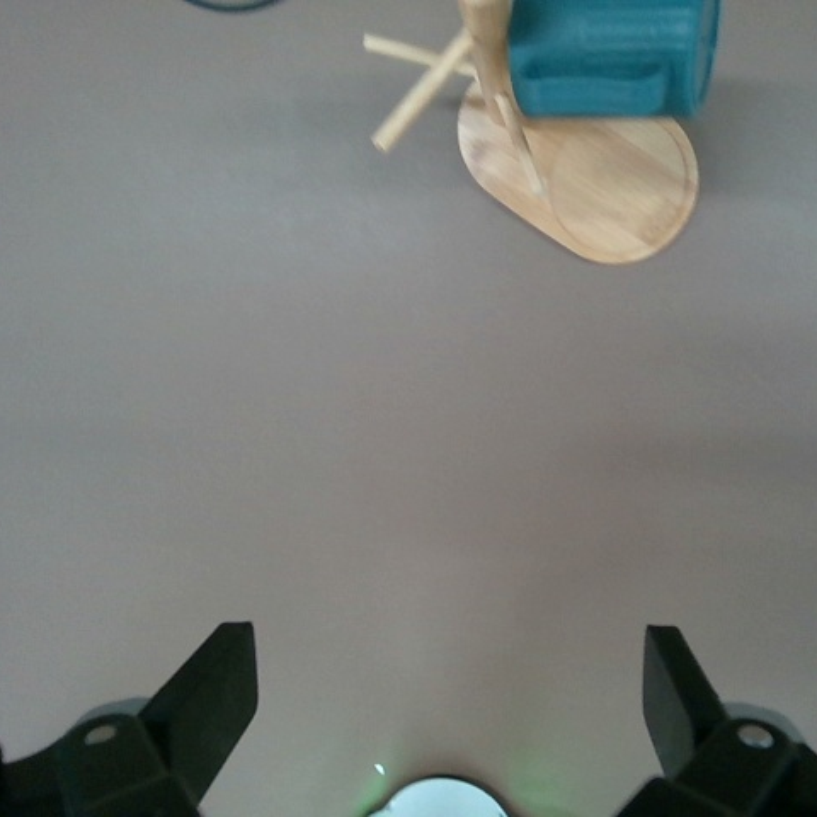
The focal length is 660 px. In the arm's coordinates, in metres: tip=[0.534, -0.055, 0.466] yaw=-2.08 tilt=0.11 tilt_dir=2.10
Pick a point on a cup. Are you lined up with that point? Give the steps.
Cup: at (611, 51)
Going straight down, the gripper lands at: (508, 389)
Offset right in the picture ~ 0.066 m
Offset up in the picture ~ 0.214 m
Picture right, in the arm's axes = (cos(yaw), sin(yaw)) = (cos(-2.08), sin(-2.08)) = (-0.487, -0.873)
Picture up, in the arm's axes = (-sin(yaw), cos(yaw)) = (0.873, -0.487)
Move = offset right * picture right + offset up * picture up = 0.066 * (-0.487, -0.873) + 0.214 * (0.873, -0.487) = (0.155, -0.162) m
New position = tip + move = (0.534, -0.055) + (0.155, -0.162) = (0.689, -0.217) m
Length of the move = sqrt(0.155**2 + (-0.162)**2) = 0.224 m
Lined up (within 0.02 m)? 0.224 >= 0.02, so no
